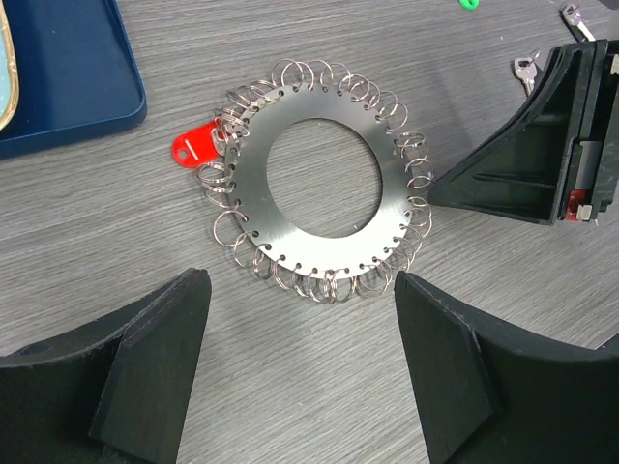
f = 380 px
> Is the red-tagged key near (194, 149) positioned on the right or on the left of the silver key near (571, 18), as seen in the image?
left
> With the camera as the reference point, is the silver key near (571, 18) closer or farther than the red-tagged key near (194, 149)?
farther
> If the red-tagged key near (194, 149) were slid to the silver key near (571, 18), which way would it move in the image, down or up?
up
